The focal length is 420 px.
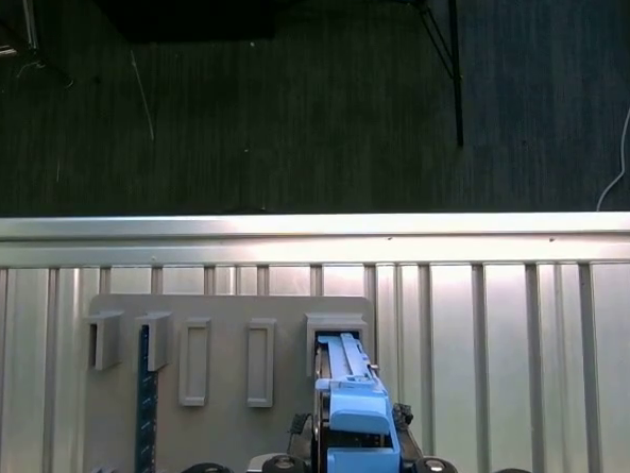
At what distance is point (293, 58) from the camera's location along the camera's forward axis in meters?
1.132

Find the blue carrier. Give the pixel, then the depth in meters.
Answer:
(358,424), 0.126 meters

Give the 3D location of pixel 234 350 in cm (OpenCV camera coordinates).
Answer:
(-5.7, 8.0, 29.5)

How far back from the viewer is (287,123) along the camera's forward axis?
112.0 centimetres

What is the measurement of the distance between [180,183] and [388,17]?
2.349 feet

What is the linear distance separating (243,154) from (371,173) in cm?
34.0

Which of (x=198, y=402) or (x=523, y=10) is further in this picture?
(x=523, y=10)

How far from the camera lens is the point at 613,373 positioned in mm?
306

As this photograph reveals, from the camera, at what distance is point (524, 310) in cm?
30.9

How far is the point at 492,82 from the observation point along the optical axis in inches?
44.16

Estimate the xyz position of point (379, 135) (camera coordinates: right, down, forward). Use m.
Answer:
(0.171, -0.266, 1.113)

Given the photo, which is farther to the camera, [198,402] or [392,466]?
[198,402]

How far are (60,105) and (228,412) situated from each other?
3.811 feet

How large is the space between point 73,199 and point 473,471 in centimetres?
114.6

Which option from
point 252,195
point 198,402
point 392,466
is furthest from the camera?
point 252,195

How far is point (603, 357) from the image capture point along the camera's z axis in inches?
12.07

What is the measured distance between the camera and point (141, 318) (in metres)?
0.279

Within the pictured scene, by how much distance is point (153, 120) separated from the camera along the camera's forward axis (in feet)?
3.704
